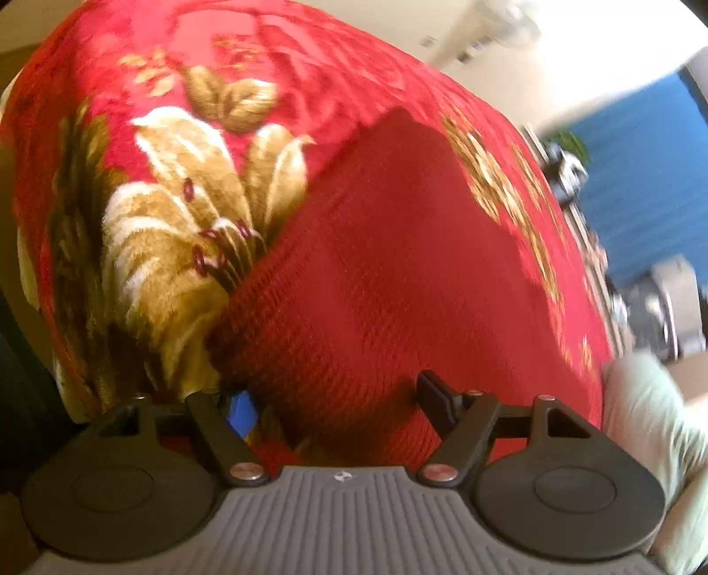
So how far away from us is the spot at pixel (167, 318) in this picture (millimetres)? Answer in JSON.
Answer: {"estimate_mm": 133}
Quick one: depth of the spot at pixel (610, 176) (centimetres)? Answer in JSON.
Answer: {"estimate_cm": 183.6}
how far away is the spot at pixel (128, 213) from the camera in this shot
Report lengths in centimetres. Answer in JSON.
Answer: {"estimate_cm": 13.0}
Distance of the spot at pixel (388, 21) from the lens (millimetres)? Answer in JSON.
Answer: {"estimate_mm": 1317}
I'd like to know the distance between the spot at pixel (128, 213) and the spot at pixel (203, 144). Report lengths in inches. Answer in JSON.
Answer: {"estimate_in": 2.7}
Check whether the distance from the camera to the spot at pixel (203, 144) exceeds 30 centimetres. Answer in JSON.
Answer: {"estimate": false}
